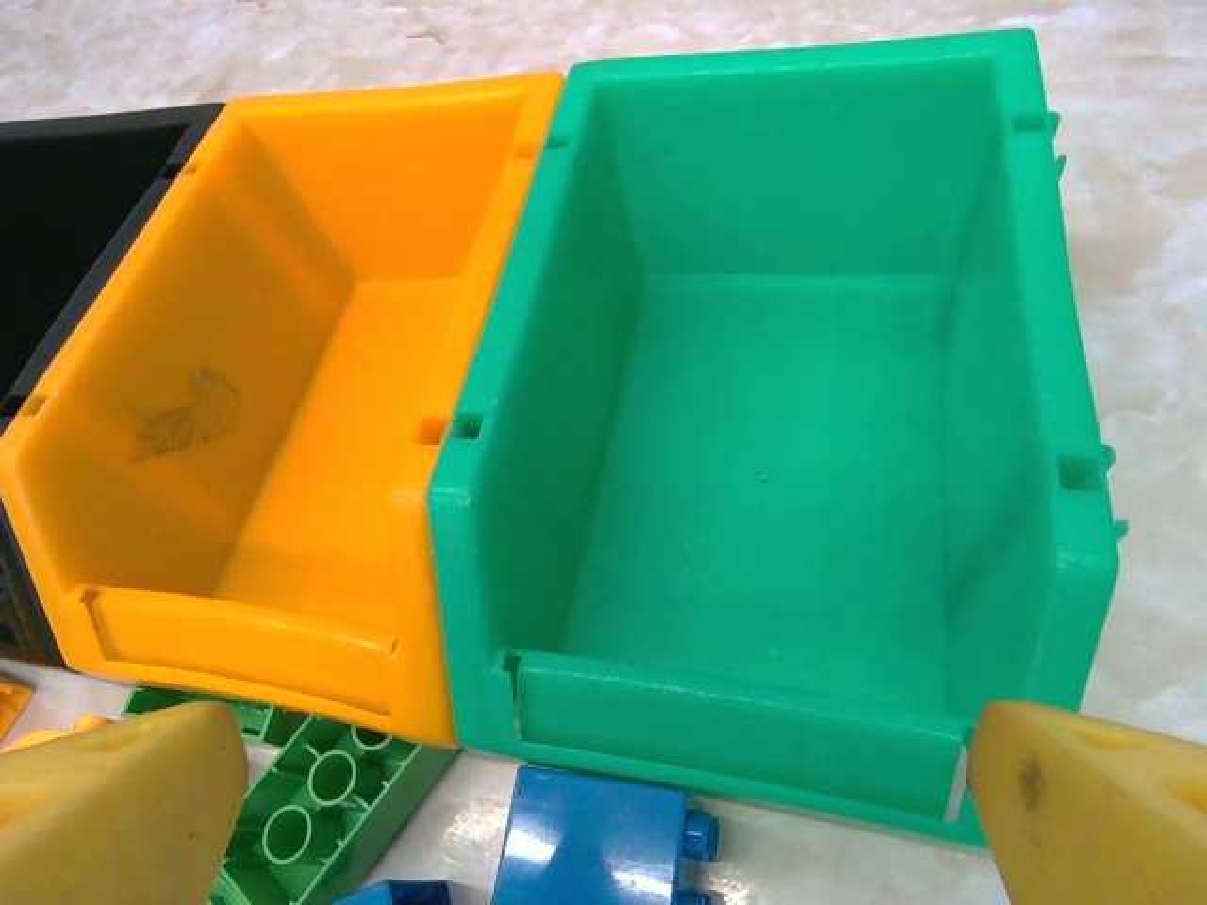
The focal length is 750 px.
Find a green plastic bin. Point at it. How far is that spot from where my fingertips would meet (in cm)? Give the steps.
Where the fingertips would meet: at (608, 740), depth ≈ 9.3 cm
Green plastic bin: at (774, 504), depth ≈ 21.3 cm
Forward = object depth - fingertip depth = 21.3 - 9.3 = 12.0 cm
Right of the fingertips ≈ 4.8 cm
Down from the fingertips ≈ -2.3 cm
Straight-line distance = sqrt(forward^2 + right^2 + down^2) = sqrt(12.0^2 + 4.8^2 + (-2.3)^2) = 13.1 cm
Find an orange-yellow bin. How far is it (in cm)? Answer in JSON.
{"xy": [219, 453], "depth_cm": 23.8}
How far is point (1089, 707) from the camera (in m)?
0.17
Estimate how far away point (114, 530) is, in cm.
20.4
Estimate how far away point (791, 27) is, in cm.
32.6
